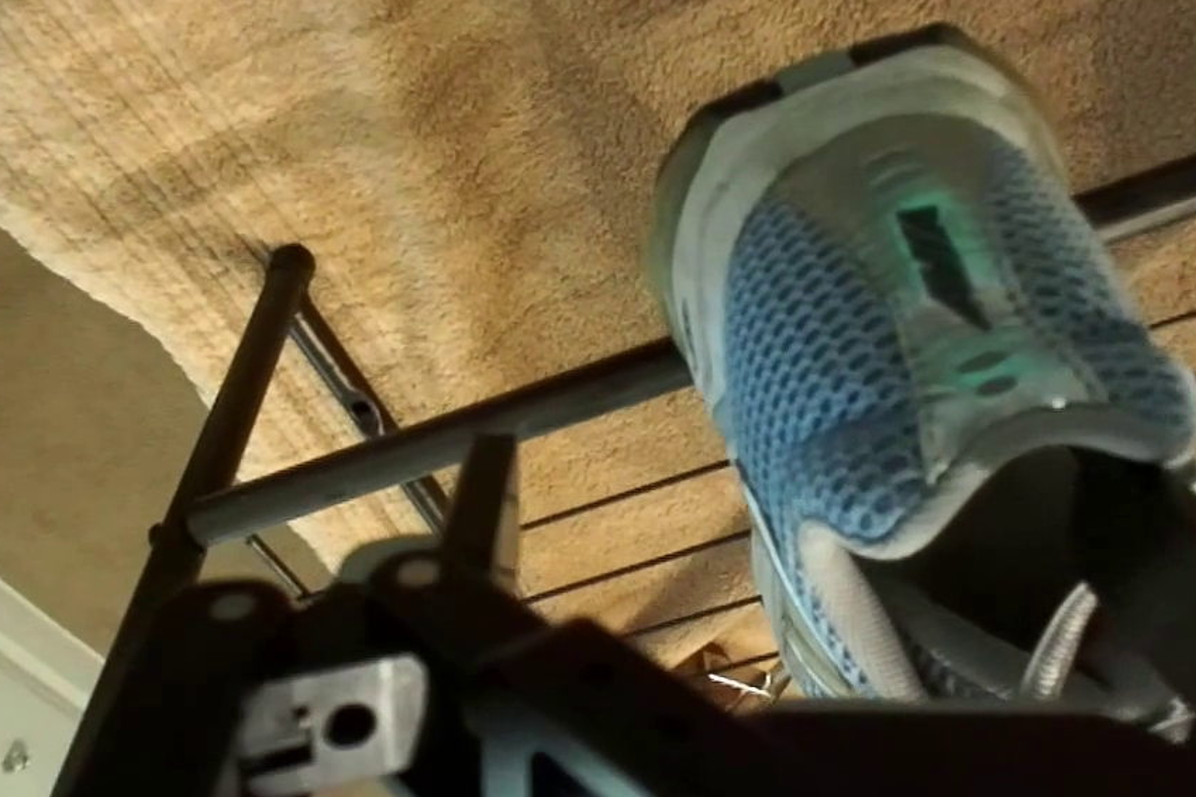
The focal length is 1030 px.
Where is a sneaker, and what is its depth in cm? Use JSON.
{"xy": [906, 320], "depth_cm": 15.2}
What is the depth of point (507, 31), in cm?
35.2
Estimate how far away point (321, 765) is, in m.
0.11
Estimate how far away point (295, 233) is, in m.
0.40
